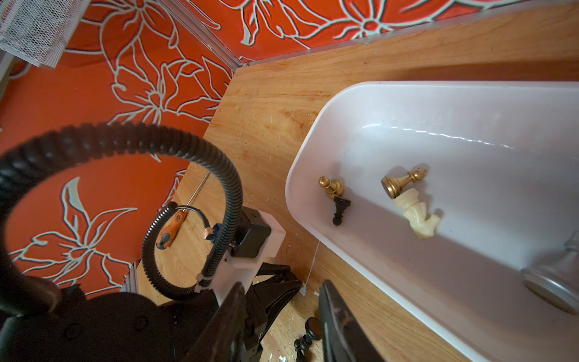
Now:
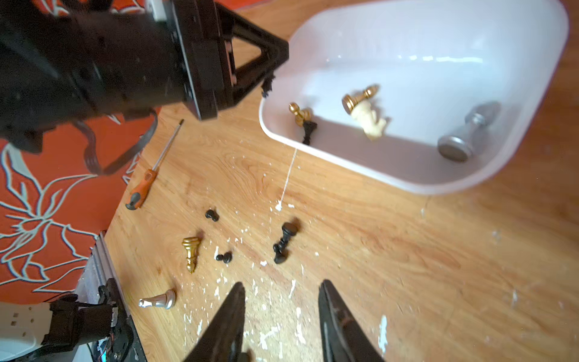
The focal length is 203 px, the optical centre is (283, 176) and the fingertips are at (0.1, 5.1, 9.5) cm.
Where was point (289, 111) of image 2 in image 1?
[318, 185]
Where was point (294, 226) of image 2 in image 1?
[319, 322]
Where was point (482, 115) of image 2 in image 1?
out of view
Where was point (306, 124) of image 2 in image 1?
[337, 200]
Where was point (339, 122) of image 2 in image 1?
[378, 203]
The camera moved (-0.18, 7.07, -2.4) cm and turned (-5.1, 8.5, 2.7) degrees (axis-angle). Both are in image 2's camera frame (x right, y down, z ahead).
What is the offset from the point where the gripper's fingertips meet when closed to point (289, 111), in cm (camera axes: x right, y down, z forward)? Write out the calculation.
In image 1: (318, 185)
Lens distortion: small, but non-square pixels can throw off triangulation
Estimated depth ≈ 30.3 cm
Right of the camera ≈ 0.9 cm
Down from the camera ≈ -9.0 cm
From the fingertips = (right, down, depth) - fingertips = (0.9, -9.0, 30.3) - (0.1, 5.1, 9.5) = (0.8, -14.1, 20.8) cm
Between the fingers? no
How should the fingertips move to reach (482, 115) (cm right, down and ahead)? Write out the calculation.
In image 1: out of view, so can't triangulate
Estimated depth ≈ 17.8 cm
Right of the camera ≈ 17.5 cm
Down from the camera ≈ -5.0 cm
From the fingertips = (right, down, depth) - fingertips = (17.5, -5.0, 17.8) - (0.1, 5.1, 9.5) = (17.4, -10.1, 8.3) cm
Between the fingers? no
